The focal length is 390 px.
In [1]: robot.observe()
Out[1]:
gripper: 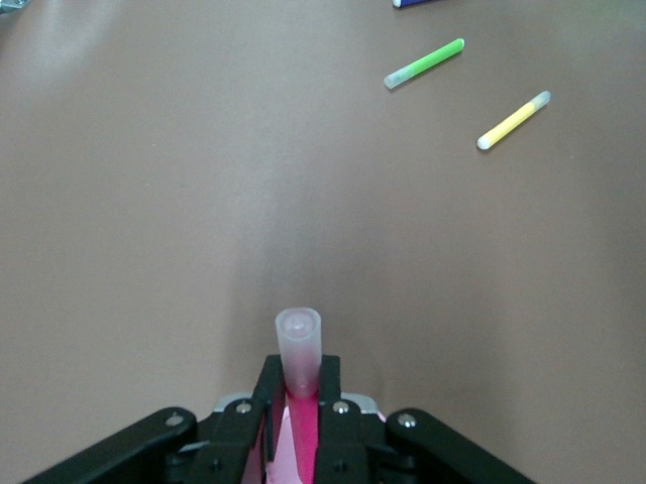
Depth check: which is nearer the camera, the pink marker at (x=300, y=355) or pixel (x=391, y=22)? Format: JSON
{"value": "pink marker at (x=300, y=355)"}
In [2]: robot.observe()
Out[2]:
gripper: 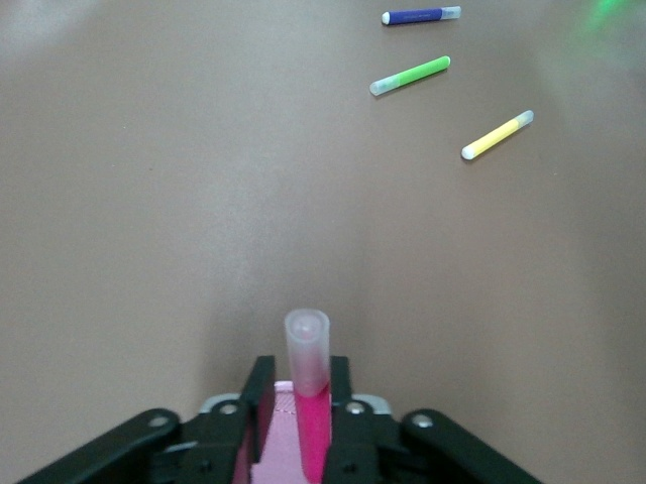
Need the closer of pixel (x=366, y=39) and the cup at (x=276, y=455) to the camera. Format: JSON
{"value": "cup at (x=276, y=455)"}
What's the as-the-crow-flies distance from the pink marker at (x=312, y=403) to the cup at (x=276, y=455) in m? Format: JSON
{"value_m": 0.143}
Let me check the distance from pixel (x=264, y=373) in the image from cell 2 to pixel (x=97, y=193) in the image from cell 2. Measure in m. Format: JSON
{"value_m": 0.290}
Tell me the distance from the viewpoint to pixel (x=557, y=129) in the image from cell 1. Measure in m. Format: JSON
{"value_m": 0.483}
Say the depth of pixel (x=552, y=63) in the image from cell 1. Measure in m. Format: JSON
{"value_m": 0.528}
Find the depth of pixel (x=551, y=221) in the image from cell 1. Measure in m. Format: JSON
{"value_m": 0.429}
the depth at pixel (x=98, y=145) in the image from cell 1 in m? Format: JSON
{"value_m": 0.404}
